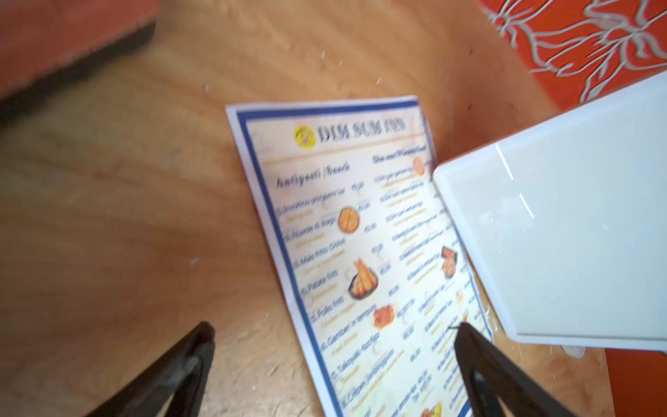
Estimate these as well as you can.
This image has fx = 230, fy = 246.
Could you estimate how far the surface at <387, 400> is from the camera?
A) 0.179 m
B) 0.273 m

A)

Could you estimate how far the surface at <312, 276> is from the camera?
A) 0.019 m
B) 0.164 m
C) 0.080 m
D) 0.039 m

B)

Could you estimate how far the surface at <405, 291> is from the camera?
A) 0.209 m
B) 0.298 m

A)

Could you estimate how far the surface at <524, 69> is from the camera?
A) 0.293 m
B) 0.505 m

B)

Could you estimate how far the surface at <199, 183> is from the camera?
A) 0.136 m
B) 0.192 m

A)

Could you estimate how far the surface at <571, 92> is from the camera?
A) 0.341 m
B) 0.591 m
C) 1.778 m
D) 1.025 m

B)

